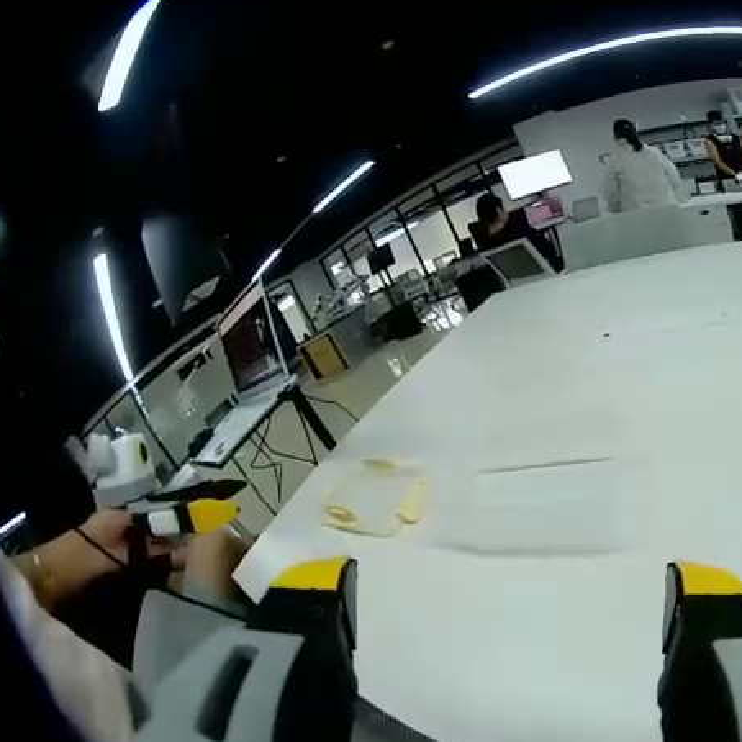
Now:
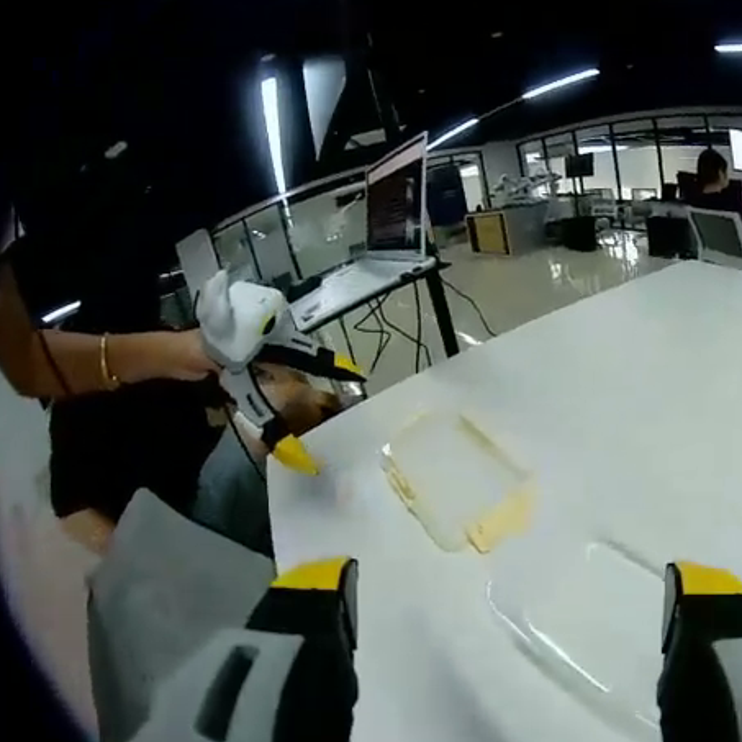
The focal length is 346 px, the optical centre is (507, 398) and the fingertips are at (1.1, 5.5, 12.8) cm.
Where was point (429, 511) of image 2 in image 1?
[371, 521]
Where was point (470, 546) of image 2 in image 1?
[404, 524]
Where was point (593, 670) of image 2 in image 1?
[534, 537]
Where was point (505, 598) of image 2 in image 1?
[445, 535]
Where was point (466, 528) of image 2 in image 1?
[397, 513]
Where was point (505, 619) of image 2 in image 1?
[452, 546]
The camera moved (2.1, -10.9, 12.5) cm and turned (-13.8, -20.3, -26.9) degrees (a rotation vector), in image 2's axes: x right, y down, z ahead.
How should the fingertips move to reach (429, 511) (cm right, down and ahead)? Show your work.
Same point in image 1: (371, 521)
Lens distortion: noticeable, but triangulation still works here
Corrected for the turn = (371, 521) rotated by (13.8, 20.3, 26.9) degrees = (482, 390)
Parallax in y = 390 - 511 = -121 px
Pixels from centre = 390 - 398 = -8 px
Depth = (focal length × move down - pixels from centre × move ahead) / parallax = (346 × (-10.9) - (-8) × 12.5) / (-121) = (-3771.4 - (-100)) / (-121) = -3671.4 / (-121) = 30.3 cm
Right of the camera ≈ -7.1 cm
Down from the camera ≈ 10.5 cm
From the fingertips = (right, down, depth) - fingertips = (-7.1, 10.5, 30.3) - (1.1, 5.5, 12.8) = (-8.2, 5.0, 17.5) cm
Between the fingers? no
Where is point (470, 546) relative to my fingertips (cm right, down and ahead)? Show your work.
Same point in image 1: (404, 524)
Lens distortion: small
Corrected for the turn = (404, 524) rotated by (13.8, 20.3, 26.9) degrees = (505, 407)
Parallax in y = 407 - 546 = -139 px
Pixels from centre = 407 - 398 = 9 px
Depth = (focal length × move down - pixels from centre × move ahead) / parallax = (346 × (-10.9) - 9 × 12.5) / (-139) = (-3771.4 - 112.5) / (-139) = -3883.9 / (-139) = 27.9 cm
Right of the camera ≈ -3.1 cm
Down from the camera ≈ 12.8 cm
From the fingertips = (right, down, depth) - fingertips = (-3.1, 12.8, 27.9) - (1.1, 5.5, 12.8) = (-4.2, 7.3, 15.1) cm
Between the fingers? no
